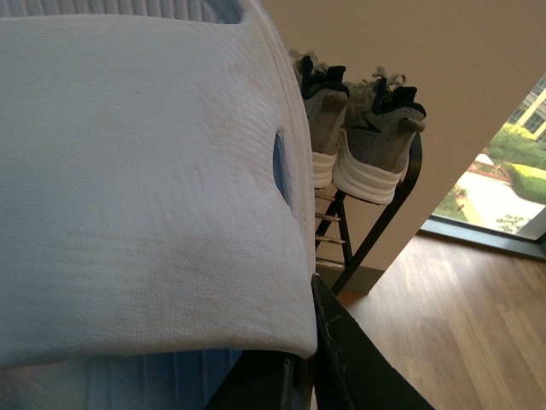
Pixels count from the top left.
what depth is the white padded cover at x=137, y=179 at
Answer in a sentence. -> The distance from the camera to the white padded cover at x=137, y=179 is 0.065m.
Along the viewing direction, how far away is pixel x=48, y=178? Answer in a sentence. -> Pixel x=48, y=178 sits 0.063m from the camera.
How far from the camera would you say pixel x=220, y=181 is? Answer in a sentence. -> The distance between the camera and pixel x=220, y=181 comes out to 0.070m.
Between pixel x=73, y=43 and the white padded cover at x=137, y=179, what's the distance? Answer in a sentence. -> The distance separating pixel x=73, y=43 and the white padded cover at x=137, y=179 is roughly 0.044m.
